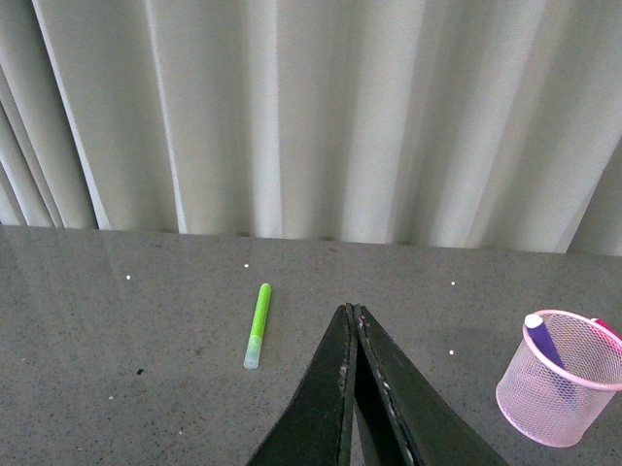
Input: how far away is the spot at pixel 259,348 from the camera in this shot
(Unit: millimetres)
Output: Close to 446 millimetres.
Input: Need depth of the spot at pixel 162,147 from the camera. (Unit: millimetres)
Output: Close to 606 millimetres.
Input: Looking at this photo, would you say the spot at pixel 466,376 is nearer to the camera than the spot at pixel 611,143? Write 1 for yes and 0 for no.
Output: 1
Input: Need depth of the spot at pixel 317,29 from the camera. (Unit: millimetres)
Output: Looks like 489 millimetres.
Input: What depth would a depth sensor at the camera report for the spot at pixel 35,363? (Unit: millimetres)
Output: Roughly 423 millimetres from the viewpoint.
Input: Along the viewing direction, how far away is the spot at pixel 153,16? (Unit: millimetres)
Output: Approximately 479 millimetres.
